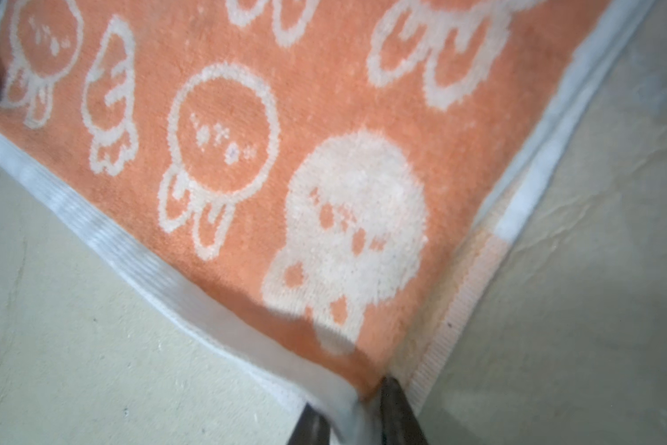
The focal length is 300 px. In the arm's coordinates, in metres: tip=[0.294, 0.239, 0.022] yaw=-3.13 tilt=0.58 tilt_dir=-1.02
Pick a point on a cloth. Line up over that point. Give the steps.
Cloth: at (295, 138)
Going straight down, the gripper lands at: (354, 400)
Gap right in the image ≈ -0.020 m
Gap up in the image ≈ 0.080 m
Image right, in the arm's axes = (cos(yaw), sin(yaw)) = (cos(-3.13), sin(-3.13)) = (-1.000, -0.012)
Image up, in the arm's axes = (-sin(yaw), cos(yaw)) = (0.012, -1.000)
Move = gap right · image right + gap up · image up = -0.020 · (-1.000, -0.012) + 0.080 · (0.012, -1.000) = (0.021, -0.080) m
Target = tip + move = (0.294, 0.239) + (0.021, -0.080) = (0.315, 0.159) m
Length of the move = √(0.021² + (-0.080)²) = 0.083 m
Already lined up (within 0.02 m)? 0.083 ≥ 0.02, so no
